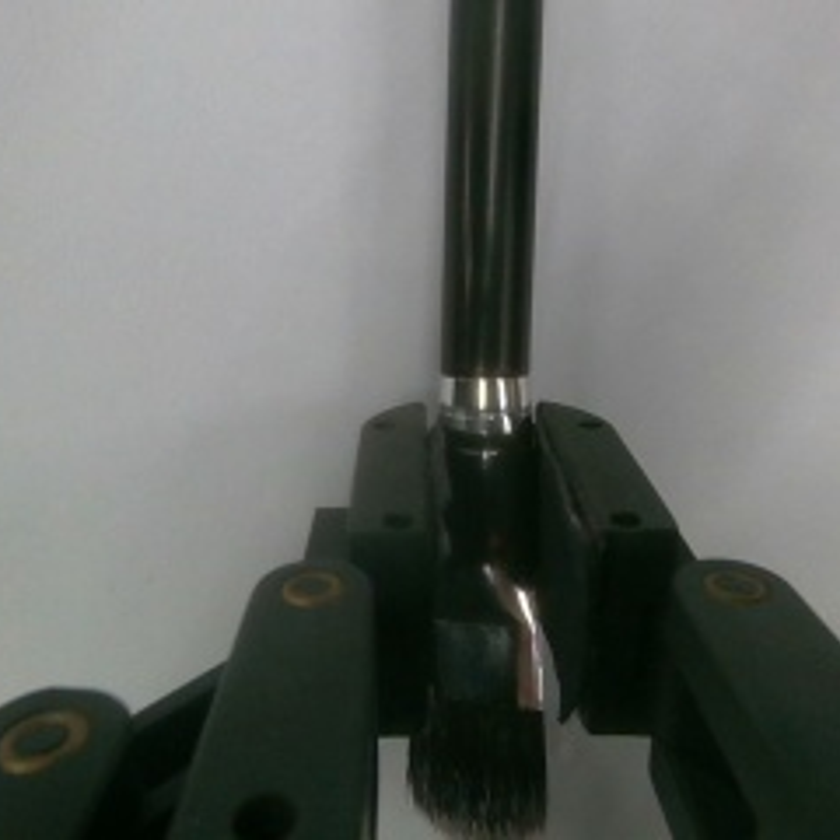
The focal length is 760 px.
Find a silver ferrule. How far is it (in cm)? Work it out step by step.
Pixel: (484, 400)
Opposite edges: (442, 406), (530, 406)
Size in pixels = 530 - 442 = 88 px
True size ≈ 1.0 cm
Depth = focal length × true size / size in pixels = 760 × 1.0 / 88 = 8.6 cm
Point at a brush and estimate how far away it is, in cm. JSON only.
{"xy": [477, 785], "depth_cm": 8.7}
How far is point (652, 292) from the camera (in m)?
0.117
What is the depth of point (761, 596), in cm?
6.8
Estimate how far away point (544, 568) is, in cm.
8.6
